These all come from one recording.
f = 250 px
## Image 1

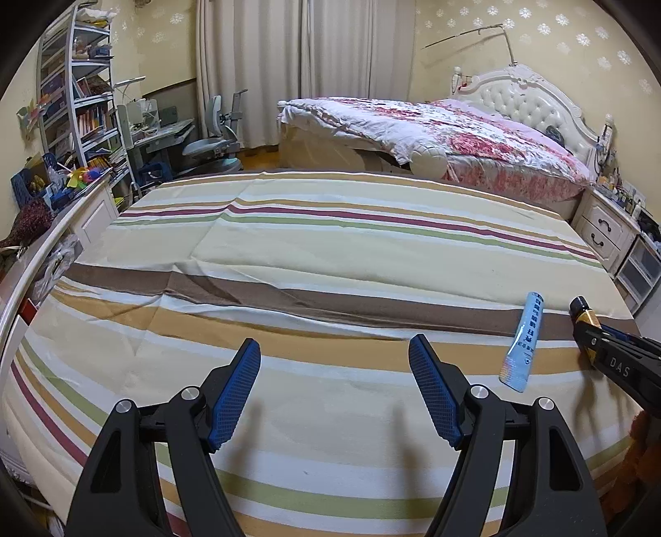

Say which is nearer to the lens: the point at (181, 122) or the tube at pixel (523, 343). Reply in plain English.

The closer one is the tube at pixel (523, 343).

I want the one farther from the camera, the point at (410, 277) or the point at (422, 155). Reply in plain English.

The point at (422, 155) is further.

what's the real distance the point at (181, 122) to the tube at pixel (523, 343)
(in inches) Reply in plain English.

The distance is about 109.3 in.

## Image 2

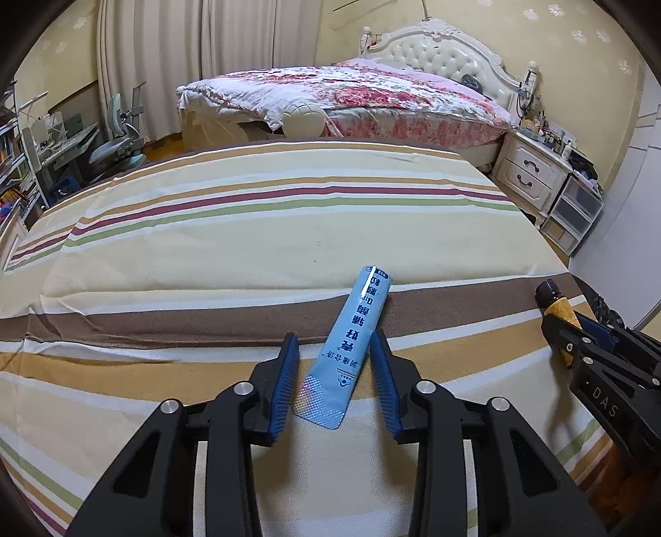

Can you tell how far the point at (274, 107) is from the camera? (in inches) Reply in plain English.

I'd estimate 19.0 in.

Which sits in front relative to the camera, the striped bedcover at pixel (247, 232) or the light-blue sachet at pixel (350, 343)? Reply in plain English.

The light-blue sachet is nearer.

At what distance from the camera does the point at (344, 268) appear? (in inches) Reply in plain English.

6.4 in or so.

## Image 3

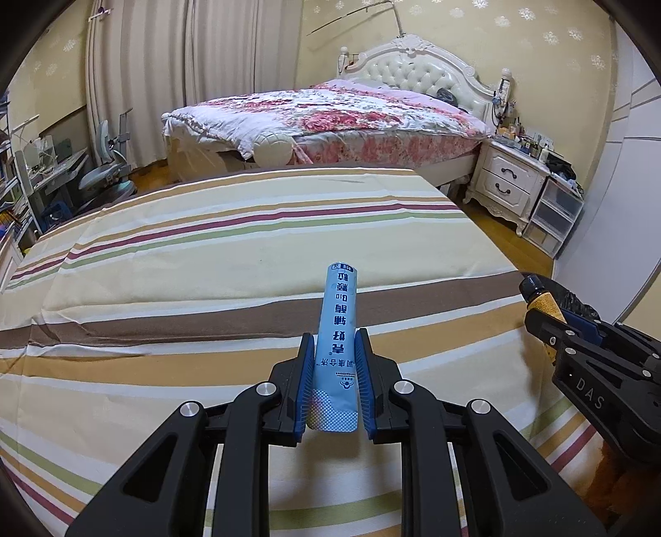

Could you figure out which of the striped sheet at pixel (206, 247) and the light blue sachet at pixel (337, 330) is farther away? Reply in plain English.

The striped sheet lies farther out.

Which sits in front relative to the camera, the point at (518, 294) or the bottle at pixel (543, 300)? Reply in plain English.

It's the bottle at pixel (543, 300).

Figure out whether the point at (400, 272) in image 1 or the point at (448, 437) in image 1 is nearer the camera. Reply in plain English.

The point at (448, 437) in image 1, it seems.

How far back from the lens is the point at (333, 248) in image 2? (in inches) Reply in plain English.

Estimated at 6.9 in.

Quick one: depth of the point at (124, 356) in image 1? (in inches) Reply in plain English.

Around 5.3 in.

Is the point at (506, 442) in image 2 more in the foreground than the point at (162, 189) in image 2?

yes

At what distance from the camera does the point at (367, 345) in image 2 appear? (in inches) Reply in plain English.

4.8 in.

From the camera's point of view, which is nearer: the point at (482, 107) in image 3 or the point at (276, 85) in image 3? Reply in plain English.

The nearer one is the point at (482, 107) in image 3.

